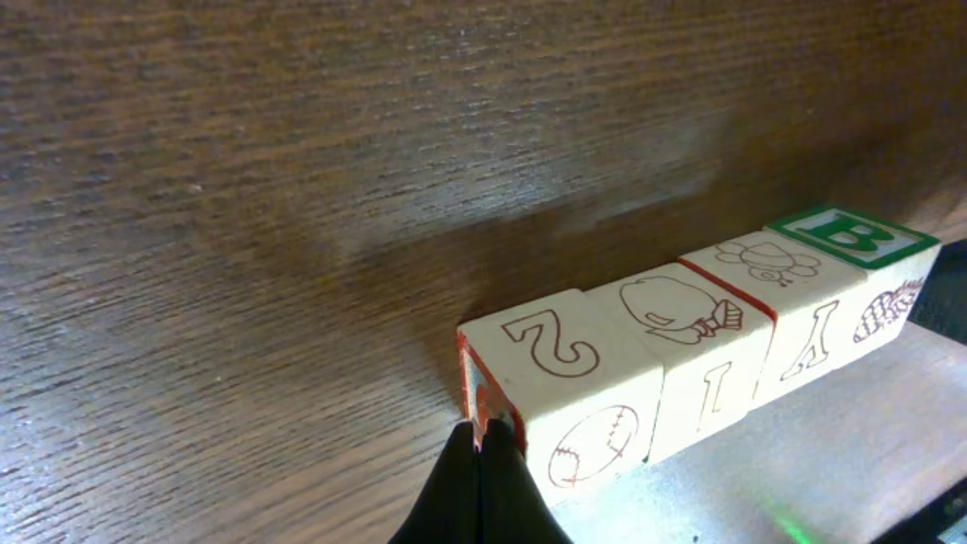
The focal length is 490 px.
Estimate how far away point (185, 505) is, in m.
0.095
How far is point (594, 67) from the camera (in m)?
0.091
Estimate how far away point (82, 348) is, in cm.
7.5
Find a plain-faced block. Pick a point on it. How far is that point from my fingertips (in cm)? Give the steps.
Where the fingertips would meet: pixel (480, 446), depth: about 9.5 cm
Plain-faced block: pixel (790, 280), depth: about 11.2 cm
Forward = object depth - fingertip depth = 11.2 - 9.5 = 1.7 cm
Right of the fingertips: about 7.1 cm
Down from the fingertips: about -3.2 cm
Straight-line distance = sqrt(forward^2 + right^2 + down^2) = sqrt(1.7^2 + 7.1^2 + (-3.2)^2) = 8.0 cm
